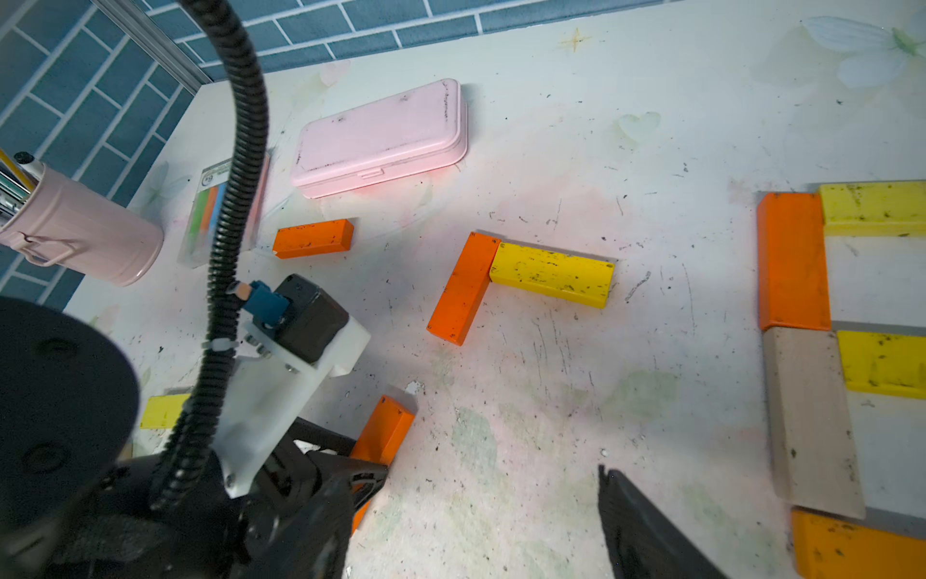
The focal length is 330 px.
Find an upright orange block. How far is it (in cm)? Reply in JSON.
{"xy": [791, 260], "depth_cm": 20.4}
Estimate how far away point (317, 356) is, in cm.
16.2
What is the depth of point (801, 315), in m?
0.193
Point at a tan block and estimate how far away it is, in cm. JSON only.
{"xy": [808, 420], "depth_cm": 17.6}
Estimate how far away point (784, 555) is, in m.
0.170
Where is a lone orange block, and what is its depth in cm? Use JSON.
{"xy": [313, 239], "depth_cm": 34.3}
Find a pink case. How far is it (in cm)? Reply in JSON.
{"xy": [382, 136], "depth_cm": 33.9}
